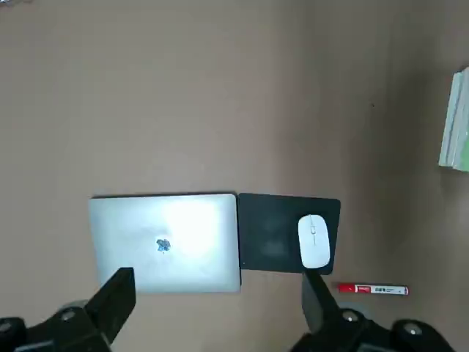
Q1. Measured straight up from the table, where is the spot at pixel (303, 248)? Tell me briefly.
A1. Measured up from the table, the spot at pixel (303, 248) is at 2.5 cm.

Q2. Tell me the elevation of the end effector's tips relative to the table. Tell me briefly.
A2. The tool tip's height over the table is 41.9 cm.

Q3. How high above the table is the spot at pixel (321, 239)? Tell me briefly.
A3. Measured up from the table, the spot at pixel (321, 239) is at 2.6 cm.

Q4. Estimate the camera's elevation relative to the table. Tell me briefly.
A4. The lens's height over the table is 56.4 cm.

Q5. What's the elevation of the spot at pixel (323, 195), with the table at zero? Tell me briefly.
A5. Relative to the table, the height of the spot at pixel (323, 195) is 0.0 cm.

